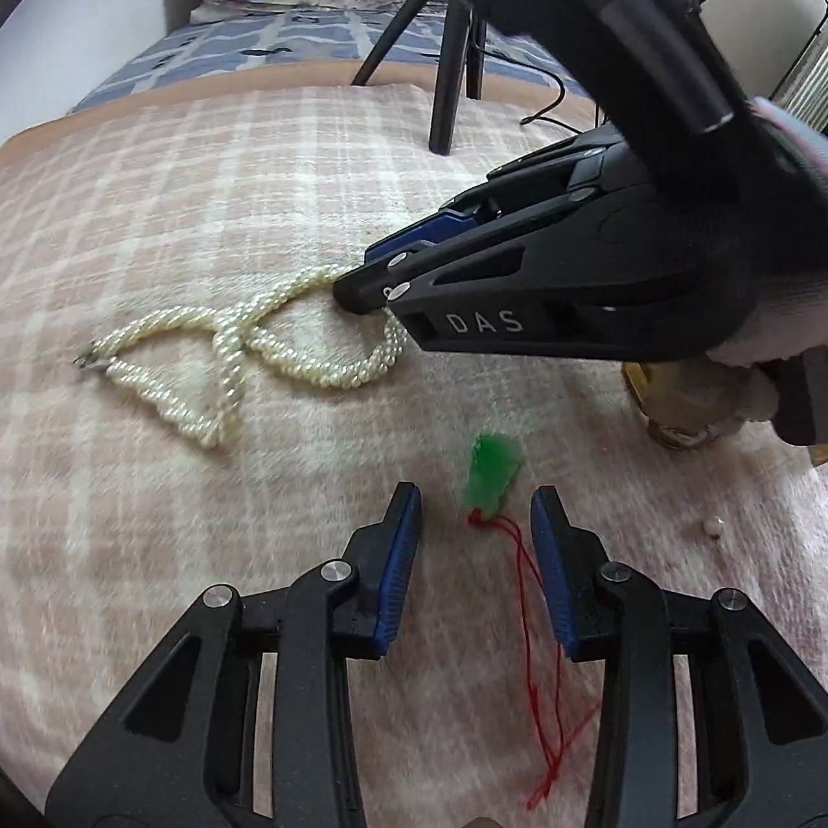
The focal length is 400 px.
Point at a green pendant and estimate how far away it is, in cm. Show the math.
Position in the image: (492, 470)
Opposite edges: (469, 465), (512, 483)
Span in pixels = sqrt((512 - 469)**2 + (483 - 465)**2) = 47 px
Actual span ~ 1.6 cm
Depth = focal length * actual span / span in pixels = 400 * 1.6 / 47 = 13.6 cm
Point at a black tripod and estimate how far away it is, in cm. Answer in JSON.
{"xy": [451, 63], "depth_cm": 20.5}
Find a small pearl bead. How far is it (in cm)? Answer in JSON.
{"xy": [713, 525], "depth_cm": 14.7}
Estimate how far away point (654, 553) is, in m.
0.137
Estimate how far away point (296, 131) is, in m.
0.206
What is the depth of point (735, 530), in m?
0.153
